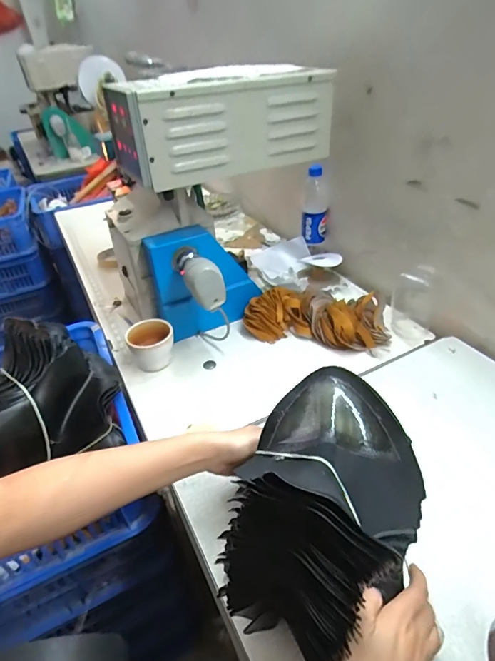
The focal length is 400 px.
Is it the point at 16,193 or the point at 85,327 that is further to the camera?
the point at 16,193

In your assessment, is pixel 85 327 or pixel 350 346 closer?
pixel 350 346

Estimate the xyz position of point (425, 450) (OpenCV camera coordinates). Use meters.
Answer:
(0.240, 0.162, 0.544)

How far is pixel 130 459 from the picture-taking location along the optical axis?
0.436 metres

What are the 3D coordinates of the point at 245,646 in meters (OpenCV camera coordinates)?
(-0.002, 0.295, 0.376)

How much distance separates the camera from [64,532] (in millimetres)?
399

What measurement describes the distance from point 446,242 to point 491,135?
6.73 inches

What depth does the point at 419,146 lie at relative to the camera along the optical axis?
0.645m

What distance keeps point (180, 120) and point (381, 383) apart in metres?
0.488

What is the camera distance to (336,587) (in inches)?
11.42

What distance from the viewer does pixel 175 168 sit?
59.6 centimetres

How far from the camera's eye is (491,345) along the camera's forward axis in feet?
2.192

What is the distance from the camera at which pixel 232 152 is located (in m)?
0.620

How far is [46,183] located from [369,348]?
1522mm

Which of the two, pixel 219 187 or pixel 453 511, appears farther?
pixel 219 187

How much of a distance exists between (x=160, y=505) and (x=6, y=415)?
0.268m

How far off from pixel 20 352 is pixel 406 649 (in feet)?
2.130

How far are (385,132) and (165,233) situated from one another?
17.42 inches

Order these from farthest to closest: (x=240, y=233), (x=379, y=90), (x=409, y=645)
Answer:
(x=240, y=233) → (x=379, y=90) → (x=409, y=645)

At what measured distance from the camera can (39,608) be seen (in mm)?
613

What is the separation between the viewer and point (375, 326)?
2.404 ft

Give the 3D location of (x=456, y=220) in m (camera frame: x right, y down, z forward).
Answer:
(0.329, -0.173, 0.636)

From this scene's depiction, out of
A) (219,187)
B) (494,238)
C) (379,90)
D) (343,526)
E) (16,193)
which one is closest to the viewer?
(343,526)
